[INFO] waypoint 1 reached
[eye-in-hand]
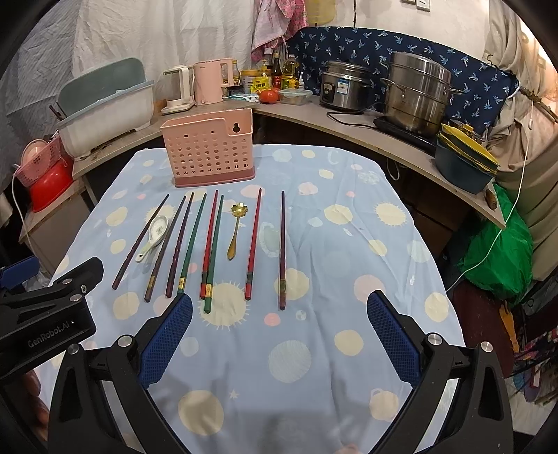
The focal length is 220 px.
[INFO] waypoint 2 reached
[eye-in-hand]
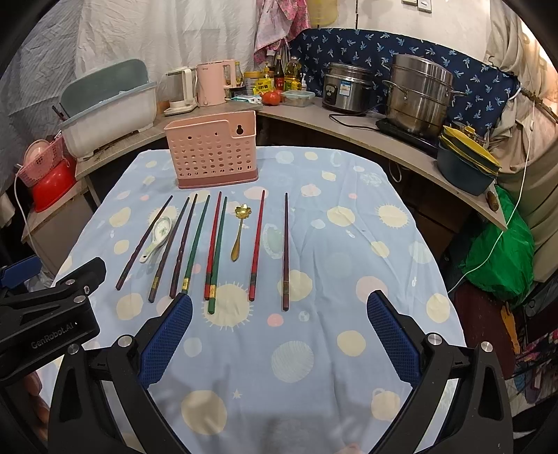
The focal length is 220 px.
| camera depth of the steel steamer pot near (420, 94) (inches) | 21 |
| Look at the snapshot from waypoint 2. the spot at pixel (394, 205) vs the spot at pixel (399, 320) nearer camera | spot at pixel (399, 320) |
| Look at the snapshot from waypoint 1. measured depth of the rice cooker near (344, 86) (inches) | 32 |
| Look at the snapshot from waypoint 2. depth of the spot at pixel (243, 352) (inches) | 8 |
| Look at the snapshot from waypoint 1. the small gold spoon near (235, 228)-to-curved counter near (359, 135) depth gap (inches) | 12 |
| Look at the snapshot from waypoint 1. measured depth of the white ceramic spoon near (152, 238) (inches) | 13 |
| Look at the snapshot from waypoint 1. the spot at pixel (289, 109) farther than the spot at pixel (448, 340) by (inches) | 26 |
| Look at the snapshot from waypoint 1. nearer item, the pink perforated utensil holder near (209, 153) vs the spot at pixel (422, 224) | pink perforated utensil holder near (209, 153) |
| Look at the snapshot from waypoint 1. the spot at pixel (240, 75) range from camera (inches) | 38 |
